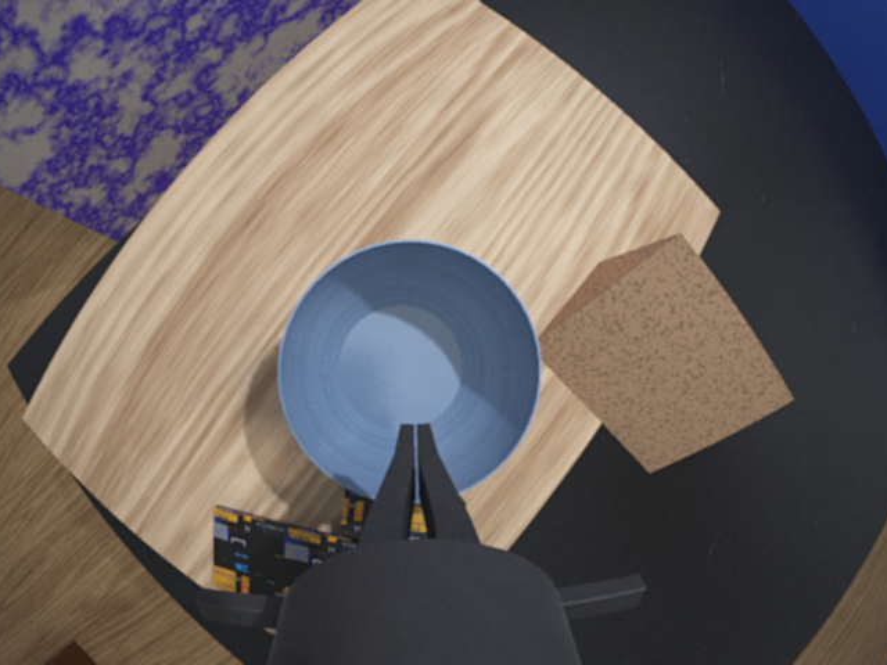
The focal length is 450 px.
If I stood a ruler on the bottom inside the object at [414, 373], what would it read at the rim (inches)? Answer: 3
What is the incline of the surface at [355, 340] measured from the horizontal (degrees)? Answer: 1
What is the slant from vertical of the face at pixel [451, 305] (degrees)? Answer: 32
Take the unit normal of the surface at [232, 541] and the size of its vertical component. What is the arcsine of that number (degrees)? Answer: 78
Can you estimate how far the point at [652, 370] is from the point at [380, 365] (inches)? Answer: 7
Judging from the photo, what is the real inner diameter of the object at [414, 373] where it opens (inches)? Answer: 5
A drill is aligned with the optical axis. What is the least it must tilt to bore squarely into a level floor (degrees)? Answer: 11
